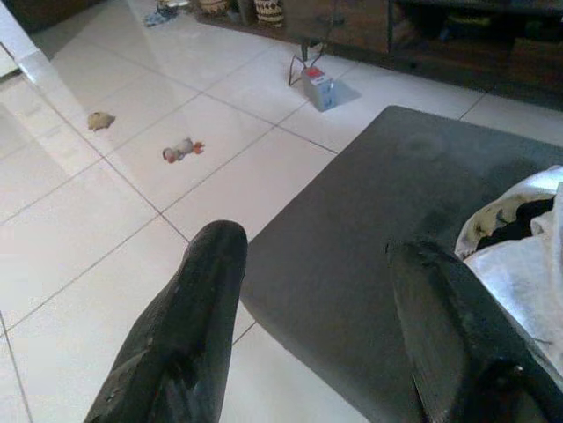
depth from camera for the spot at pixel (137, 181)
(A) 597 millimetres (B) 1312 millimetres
B
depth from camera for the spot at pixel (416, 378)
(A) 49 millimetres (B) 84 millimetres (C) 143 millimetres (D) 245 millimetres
B
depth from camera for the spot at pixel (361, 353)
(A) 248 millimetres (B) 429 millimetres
B
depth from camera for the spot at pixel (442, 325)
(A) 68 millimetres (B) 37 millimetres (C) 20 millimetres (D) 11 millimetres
A
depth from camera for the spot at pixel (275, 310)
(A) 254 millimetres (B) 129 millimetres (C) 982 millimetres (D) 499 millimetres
D
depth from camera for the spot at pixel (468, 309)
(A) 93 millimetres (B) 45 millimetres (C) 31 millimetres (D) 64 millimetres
D
